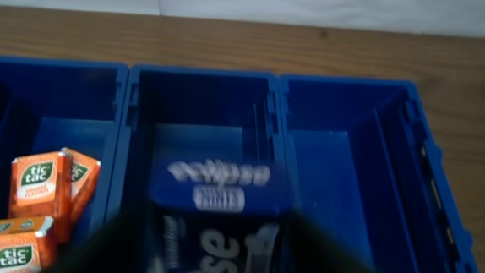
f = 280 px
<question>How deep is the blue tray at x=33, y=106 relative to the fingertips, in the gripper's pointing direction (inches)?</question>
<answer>4.8 inches in the pointing direction.</answer>
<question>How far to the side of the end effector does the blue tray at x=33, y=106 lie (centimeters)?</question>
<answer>Should be 14.6 centimeters to the left.</answer>
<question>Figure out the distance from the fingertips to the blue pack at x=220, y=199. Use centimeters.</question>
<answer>roughly 2.8 centimeters</answer>
